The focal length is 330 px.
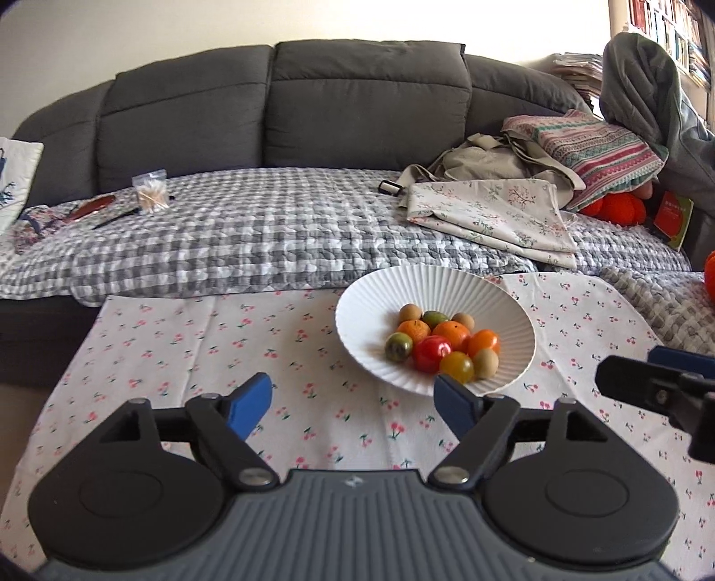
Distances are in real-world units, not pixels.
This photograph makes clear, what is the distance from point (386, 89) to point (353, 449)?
884mm

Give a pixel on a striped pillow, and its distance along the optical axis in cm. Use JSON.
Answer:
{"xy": [599, 152], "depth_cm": 53.8}

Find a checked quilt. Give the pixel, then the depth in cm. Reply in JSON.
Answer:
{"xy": [268, 242], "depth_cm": 44.8}

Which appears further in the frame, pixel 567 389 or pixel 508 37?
pixel 508 37

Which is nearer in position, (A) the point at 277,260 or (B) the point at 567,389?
(B) the point at 567,389

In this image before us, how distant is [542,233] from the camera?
1.675 feet

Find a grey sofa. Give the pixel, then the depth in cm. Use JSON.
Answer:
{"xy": [358, 112], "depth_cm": 79.3}

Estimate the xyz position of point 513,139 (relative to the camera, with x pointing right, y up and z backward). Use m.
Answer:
(0.416, 0.416, -0.720)

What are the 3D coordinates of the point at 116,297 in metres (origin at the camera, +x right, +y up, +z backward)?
(-0.351, 0.004, -0.403)

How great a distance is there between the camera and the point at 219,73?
75.6cm

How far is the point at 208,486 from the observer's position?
0.054 metres

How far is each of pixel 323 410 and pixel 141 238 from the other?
15.27 inches

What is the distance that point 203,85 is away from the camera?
2.476 feet

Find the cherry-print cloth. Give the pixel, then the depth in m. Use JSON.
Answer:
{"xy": [201, 340], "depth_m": 0.359}

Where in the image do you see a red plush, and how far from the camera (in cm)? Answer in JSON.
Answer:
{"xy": [617, 208], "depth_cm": 59.5}

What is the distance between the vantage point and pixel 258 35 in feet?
2.732

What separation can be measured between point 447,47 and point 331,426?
3.541 ft

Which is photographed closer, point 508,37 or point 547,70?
point 508,37

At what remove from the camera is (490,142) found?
2.395ft

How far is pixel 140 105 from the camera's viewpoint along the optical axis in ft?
2.435

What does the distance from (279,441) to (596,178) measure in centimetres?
74.2

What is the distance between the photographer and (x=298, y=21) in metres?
0.823

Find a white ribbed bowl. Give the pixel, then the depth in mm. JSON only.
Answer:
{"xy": [358, 326], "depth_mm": 342}
